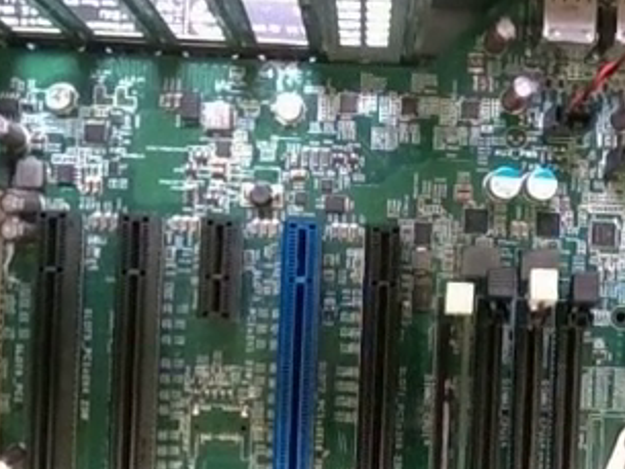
(1) How far away does pixel (210, 23) sit from the point where this was shot (millimeters)?
Solution: 198 mm
(2) the depth at pixel (482, 181) (millimeters)?
Solution: 210 mm
(3) Could you estimate how far pixel (267, 173) is from the camera (millimeters)?
Solution: 214 mm
(4) Let me know whether the motherboard at (345, 173) is farther from the camera than 500 mm.
Solution: no
(5) Straight-line distance, pixel (482, 181) to the motherboard at (345, 173) (millimeters)?
Solution: 36 mm
